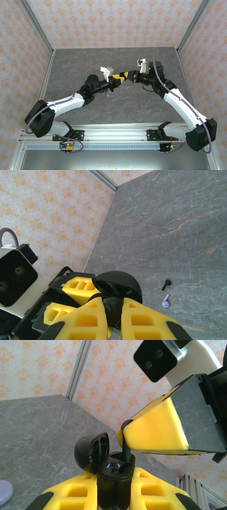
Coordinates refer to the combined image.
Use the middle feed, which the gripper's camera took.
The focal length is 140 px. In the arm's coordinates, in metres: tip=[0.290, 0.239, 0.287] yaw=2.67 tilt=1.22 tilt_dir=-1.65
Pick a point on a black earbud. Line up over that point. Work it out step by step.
Black earbud: pixel (114, 309)
Spot straight below the gripper: (226, 331)
Gap right in the picture ~ 0.009 m (as if seen from straight overhead; perspective puts the point's pixel left of the landing spot)
Gap up in the picture ~ -0.004 m
Picture right, in the arm's axes = (cos(yaw), sin(yaw)) = (cos(2.67), sin(2.67)) = (-0.891, 0.454)
Picture up, in the arm's axes = (-sin(yaw), cos(yaw)) = (-0.454, -0.891)
Move = gap right * picture right + gap up * picture up = 0.009 * (-0.891, 0.454) + (-0.004) * (-0.454, -0.891) = (-0.006, 0.008) m
Target = tip + move = (0.290, 0.239) + (-0.006, 0.008) = (0.284, 0.247) m
Distance to move = sqrt((-0.006)**2 + 0.008**2) = 0.010 m
Lined up already (within 0.02 m)? 0.010 < 0.02, so yes
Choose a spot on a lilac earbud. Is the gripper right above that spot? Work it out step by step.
Lilac earbud: pixel (165, 301)
Spot straight below the gripper: (226, 331)
Gap right in the picture ~ -0.096 m
Gap up in the picture ~ 0.070 m
Picture right, in the arm's axes = (cos(yaw), sin(yaw)) = (cos(2.67), sin(2.67)) = (-0.891, 0.454)
Picture up, in the arm's axes = (-sin(yaw), cos(yaw)) = (-0.454, -0.891)
Move = gap right * picture right + gap up * picture up = -0.096 * (-0.891, 0.454) + 0.070 * (-0.454, -0.891) = (0.054, -0.106) m
Target = tip + move = (0.290, 0.239) + (0.054, -0.106) = (0.344, 0.133) m
Distance to move = sqrt(0.054**2 + (-0.106)**2) = 0.119 m
Lined up (within 0.02 m)? 0.119 >= 0.02, so no
